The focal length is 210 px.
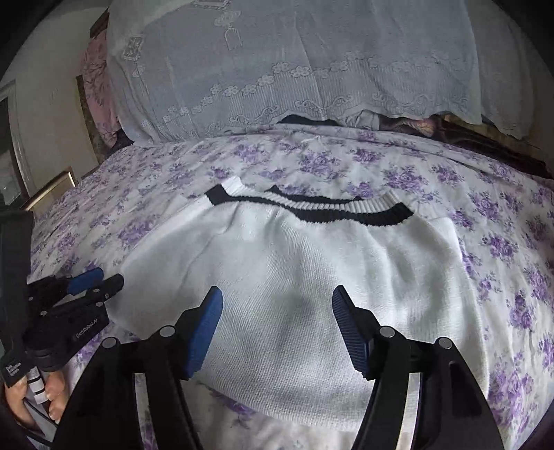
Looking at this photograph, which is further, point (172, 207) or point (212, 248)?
point (172, 207)

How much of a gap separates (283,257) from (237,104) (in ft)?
1.998

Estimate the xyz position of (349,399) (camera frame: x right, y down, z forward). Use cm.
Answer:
(4.2, 9.7, 9.4)

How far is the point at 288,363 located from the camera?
0.118 meters

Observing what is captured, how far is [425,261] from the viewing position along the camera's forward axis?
14.6 cm

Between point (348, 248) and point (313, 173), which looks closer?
point (348, 248)

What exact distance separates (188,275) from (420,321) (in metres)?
0.186

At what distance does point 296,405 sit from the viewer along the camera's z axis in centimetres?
9.5

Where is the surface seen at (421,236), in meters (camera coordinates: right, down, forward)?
(0.134, 0.001, 0.167)

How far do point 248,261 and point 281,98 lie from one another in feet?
1.811

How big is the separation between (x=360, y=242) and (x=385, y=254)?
25 millimetres

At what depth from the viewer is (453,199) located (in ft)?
0.795

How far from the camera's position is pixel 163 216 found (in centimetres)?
26.9

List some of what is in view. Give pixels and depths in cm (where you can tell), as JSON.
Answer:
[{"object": "floral bedspread", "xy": [502, 215]}, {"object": "sweater", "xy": [311, 276], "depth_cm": 15.4}, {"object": "black-striped collar", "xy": [311, 207], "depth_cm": 24.4}]

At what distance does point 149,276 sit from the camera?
7.27 inches

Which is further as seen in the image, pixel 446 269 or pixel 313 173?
pixel 313 173

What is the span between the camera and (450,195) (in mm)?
249

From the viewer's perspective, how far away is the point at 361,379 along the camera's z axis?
0.102 metres
